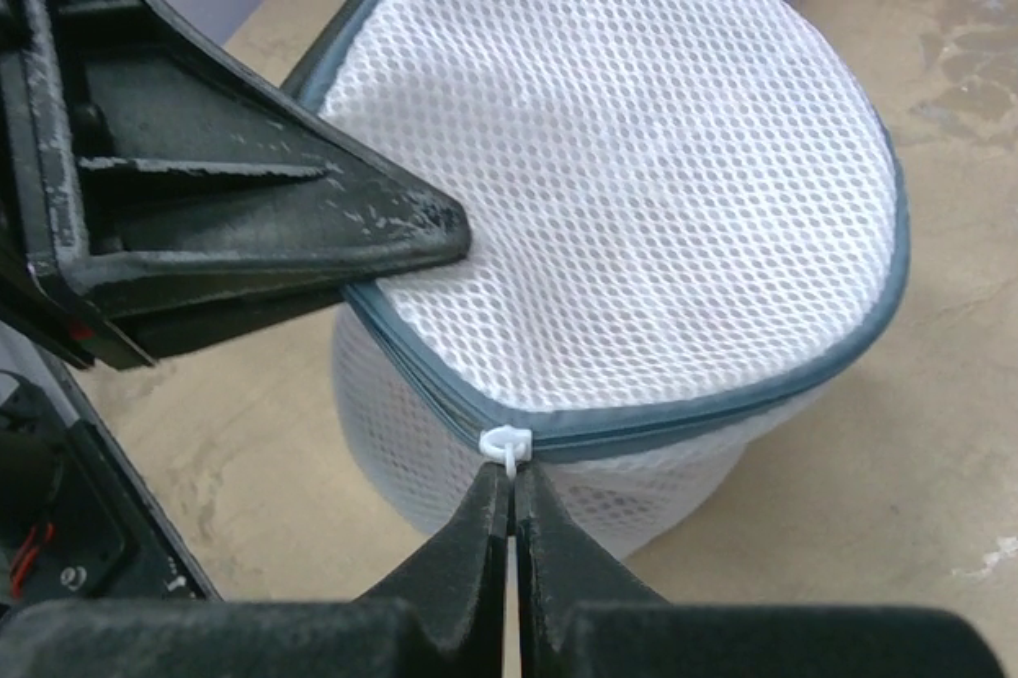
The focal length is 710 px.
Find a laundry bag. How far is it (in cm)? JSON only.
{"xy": [647, 134], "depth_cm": 18.6}
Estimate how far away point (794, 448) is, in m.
0.281
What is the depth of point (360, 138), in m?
0.172
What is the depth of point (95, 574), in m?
0.394
